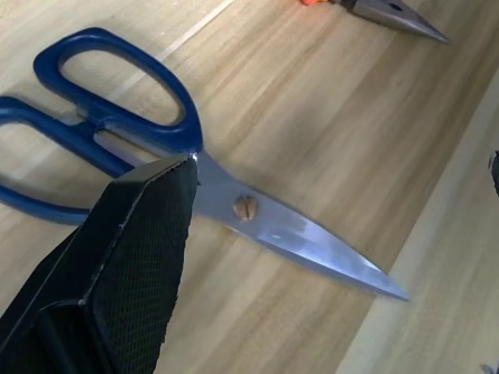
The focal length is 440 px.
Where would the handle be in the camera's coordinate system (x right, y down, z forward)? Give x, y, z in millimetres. (-53, 4, 182)
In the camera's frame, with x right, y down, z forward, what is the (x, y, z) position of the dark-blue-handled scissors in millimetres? (-18, 35, 174)
